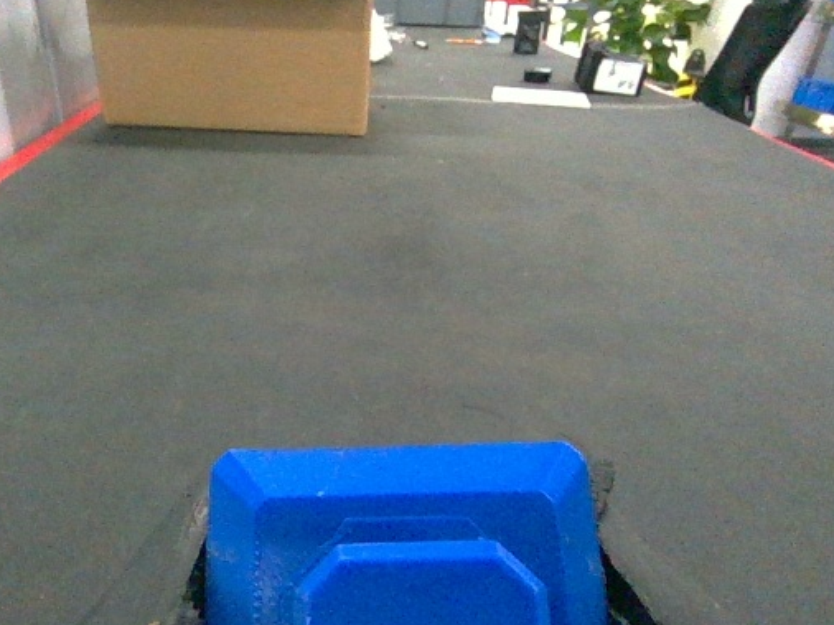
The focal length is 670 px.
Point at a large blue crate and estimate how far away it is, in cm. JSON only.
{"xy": [412, 579], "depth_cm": 6.6}
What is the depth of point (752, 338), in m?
0.59
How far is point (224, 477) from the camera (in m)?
0.08
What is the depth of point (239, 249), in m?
0.72
